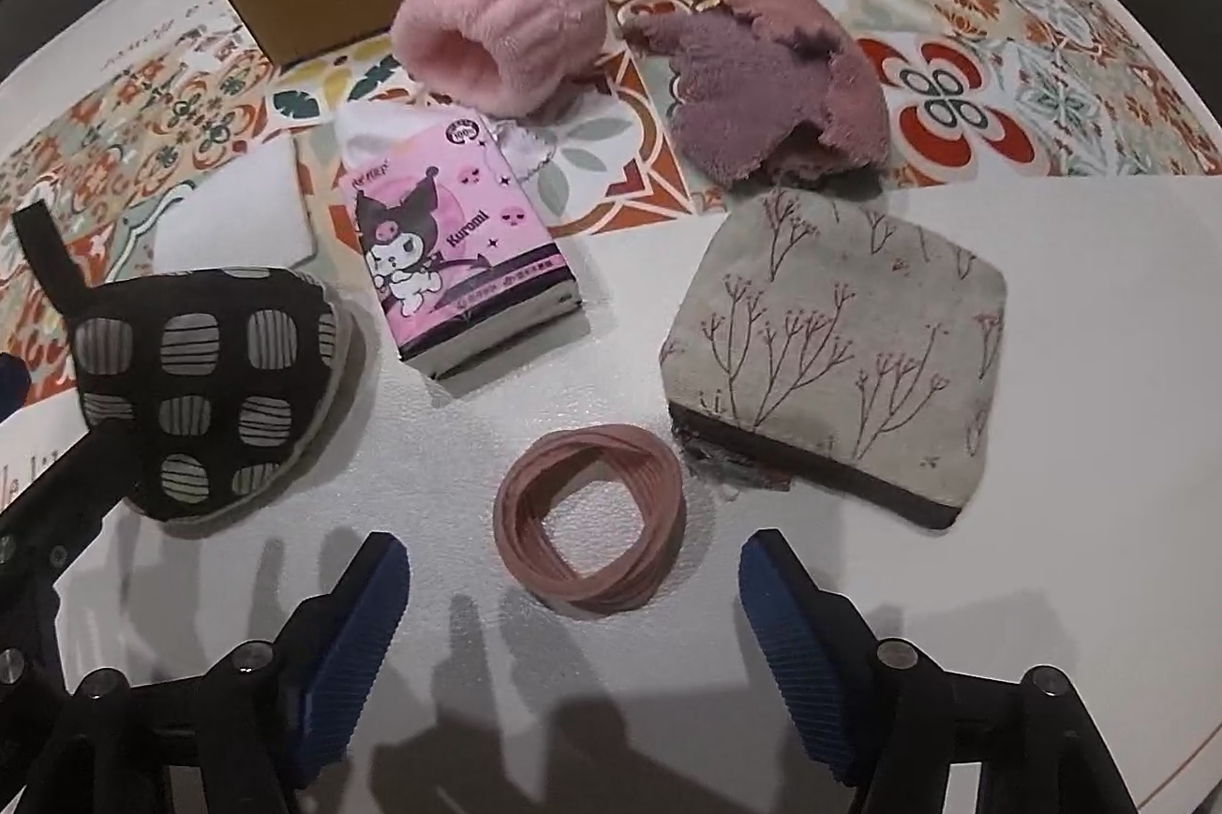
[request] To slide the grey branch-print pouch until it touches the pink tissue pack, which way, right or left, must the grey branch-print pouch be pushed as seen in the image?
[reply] left
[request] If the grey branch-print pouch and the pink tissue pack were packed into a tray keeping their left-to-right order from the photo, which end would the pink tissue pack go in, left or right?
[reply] left
